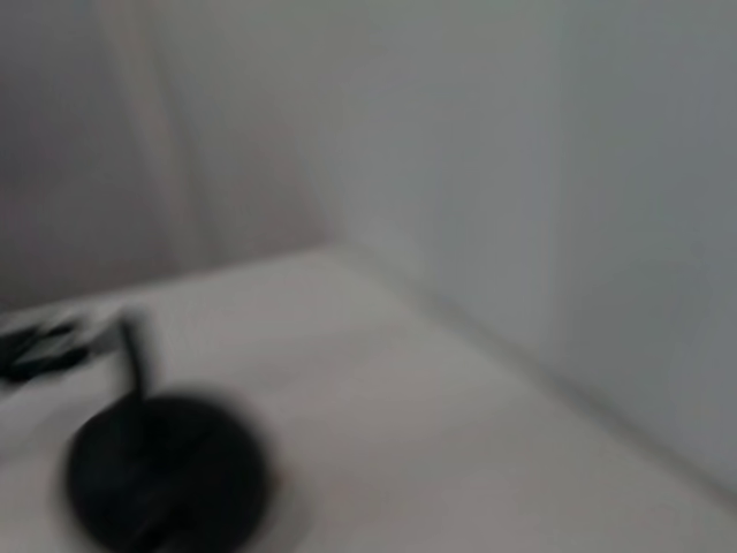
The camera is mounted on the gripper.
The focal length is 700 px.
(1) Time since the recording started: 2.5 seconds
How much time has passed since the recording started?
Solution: 2.5 seconds have passed since the recording started.
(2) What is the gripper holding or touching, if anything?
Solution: Can't tell from this photo
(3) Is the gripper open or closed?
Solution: The photo is too blurry to tell whether the gripper is open or closed.
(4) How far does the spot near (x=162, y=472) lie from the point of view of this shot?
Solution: about 39.8 cm
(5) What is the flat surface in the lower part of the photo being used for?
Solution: It is being used to support things placed on it.
